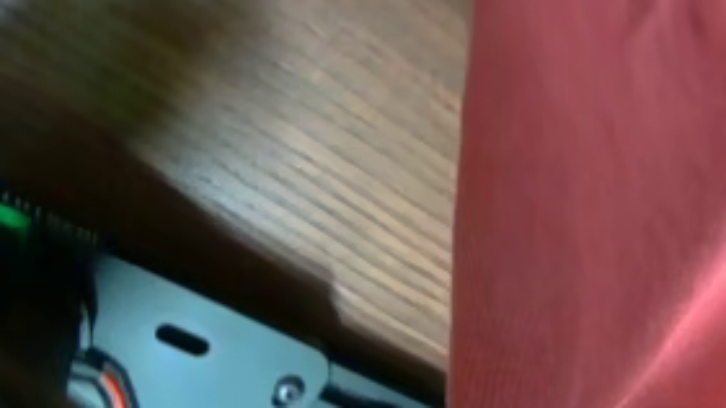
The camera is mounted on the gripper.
Camera-to-spot at pixel (381, 225) range? Reply in plain English.

From the viewpoint of this photo, the spot at pixel (381, 225) is 274 millimetres away.

What is the depth value of the spot at pixel (257, 367)? Reply in plain English.

The spot at pixel (257, 367) appears at a camera distance of 244 millimetres.

From where this photo was taken, how far away is the spot at pixel (189, 151)? Reply in plain English.

The camera sees the spot at pixel (189, 151) at a depth of 255 millimetres.

how far away is the spot at pixel (391, 91) from the camera in this shot
Reply in plain English.

The z-distance from the camera to the spot at pixel (391, 91) is 260 millimetres.

